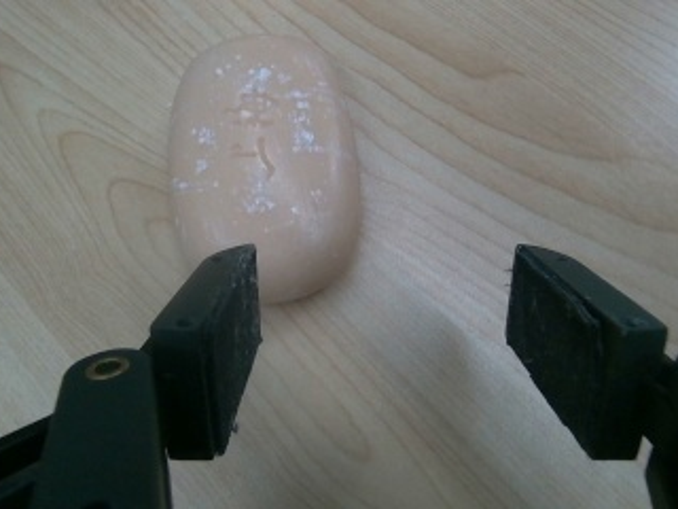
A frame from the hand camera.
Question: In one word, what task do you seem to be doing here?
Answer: Grasping

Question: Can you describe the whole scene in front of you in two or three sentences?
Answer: A peach-coloured, rounded bar that looks like soap lies on a light wood-grain surface, with white flecks and faint engraved marks on its top. My two dark gripper fingers reach in from the lower left and lower right. Nothing else is on the visible part of the surface.

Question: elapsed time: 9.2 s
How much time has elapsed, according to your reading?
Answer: The elapsed time is 9.2 seconds.

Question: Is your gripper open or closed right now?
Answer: Open, with nothing held

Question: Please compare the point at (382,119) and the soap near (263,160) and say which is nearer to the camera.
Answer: The soap near (263,160) is nearer the lens.

